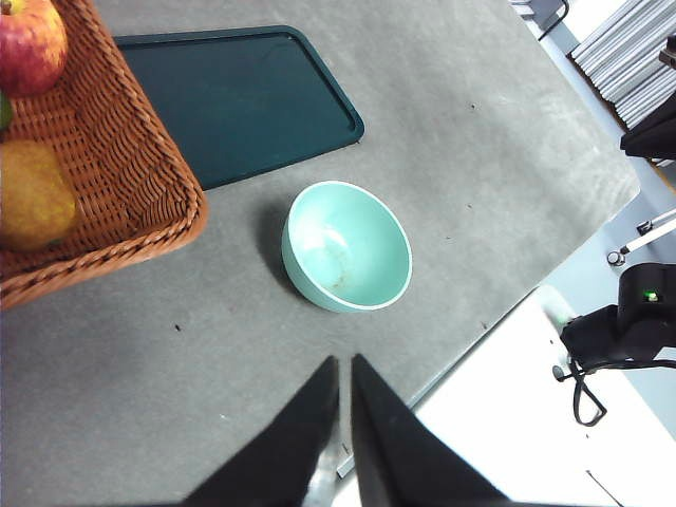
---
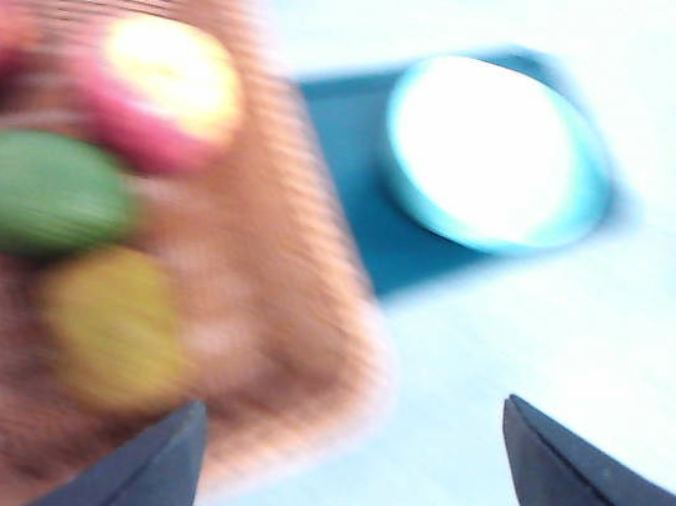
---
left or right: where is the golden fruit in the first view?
left

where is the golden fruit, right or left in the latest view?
left

